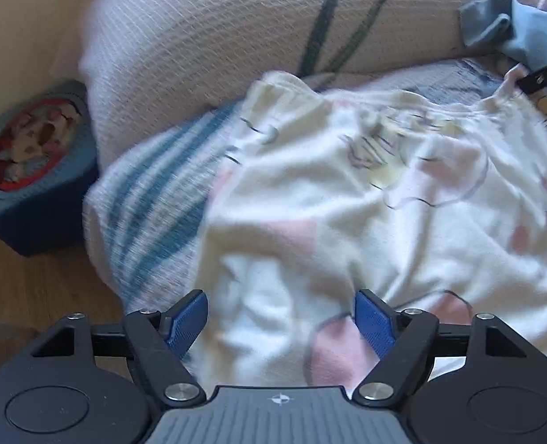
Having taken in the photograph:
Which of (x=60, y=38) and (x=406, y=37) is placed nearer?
(x=406, y=37)

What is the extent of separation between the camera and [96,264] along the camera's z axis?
32.2 cm

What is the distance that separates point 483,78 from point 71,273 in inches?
29.21

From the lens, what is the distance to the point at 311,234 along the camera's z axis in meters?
0.167

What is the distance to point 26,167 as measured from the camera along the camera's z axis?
1.333 feet

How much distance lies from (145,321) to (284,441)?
63 millimetres

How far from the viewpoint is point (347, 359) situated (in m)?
0.139

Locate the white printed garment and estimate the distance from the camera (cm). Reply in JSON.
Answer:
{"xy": [333, 205], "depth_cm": 17.5}

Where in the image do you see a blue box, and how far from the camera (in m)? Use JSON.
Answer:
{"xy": [36, 183], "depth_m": 0.393}

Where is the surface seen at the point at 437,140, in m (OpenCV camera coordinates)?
(0.113, -0.056, 0.202)

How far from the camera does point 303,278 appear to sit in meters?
0.156

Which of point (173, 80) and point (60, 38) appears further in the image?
point (60, 38)

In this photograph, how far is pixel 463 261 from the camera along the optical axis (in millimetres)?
156

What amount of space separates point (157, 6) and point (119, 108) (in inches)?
4.19

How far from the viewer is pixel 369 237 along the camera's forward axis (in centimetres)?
16.6

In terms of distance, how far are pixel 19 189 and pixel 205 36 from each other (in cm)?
37.1

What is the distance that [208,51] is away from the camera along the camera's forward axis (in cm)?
24.3

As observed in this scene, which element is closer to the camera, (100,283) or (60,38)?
(60,38)

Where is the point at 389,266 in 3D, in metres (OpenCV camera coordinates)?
(0.059, 0.023, 0.159)
